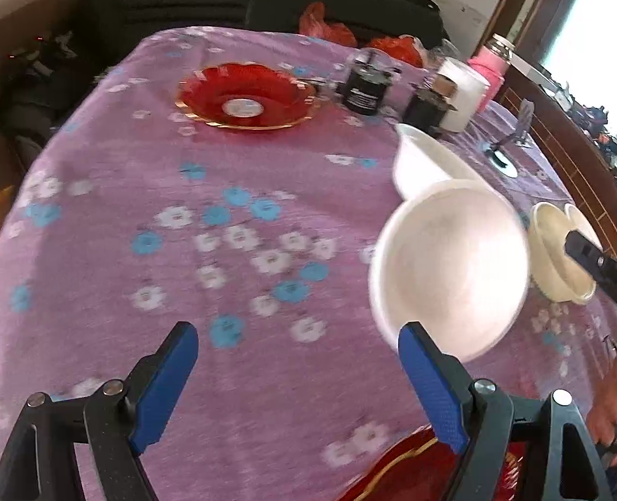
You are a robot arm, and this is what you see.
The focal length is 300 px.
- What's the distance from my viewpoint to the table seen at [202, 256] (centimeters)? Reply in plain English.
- Close to 21.2 centimetres.
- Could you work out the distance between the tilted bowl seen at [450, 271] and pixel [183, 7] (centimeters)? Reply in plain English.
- 143.6 centimetres
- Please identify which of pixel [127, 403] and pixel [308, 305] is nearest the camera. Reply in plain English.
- Closer: pixel [127, 403]
